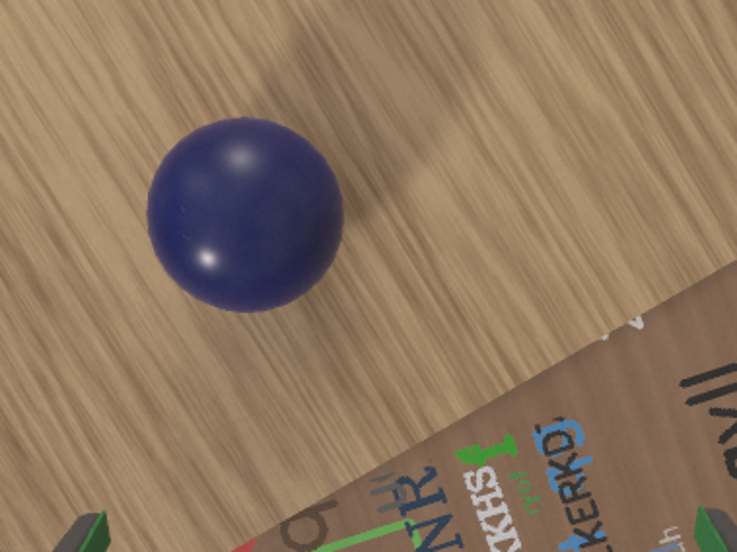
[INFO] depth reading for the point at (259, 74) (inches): 10.6
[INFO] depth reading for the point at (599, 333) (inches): 10.2
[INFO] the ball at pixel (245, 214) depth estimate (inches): 8.4
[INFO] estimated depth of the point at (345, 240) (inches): 10.5
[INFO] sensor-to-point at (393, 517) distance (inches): 10.7
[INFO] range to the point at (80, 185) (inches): 11.0
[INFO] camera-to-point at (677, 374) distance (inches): 10.1
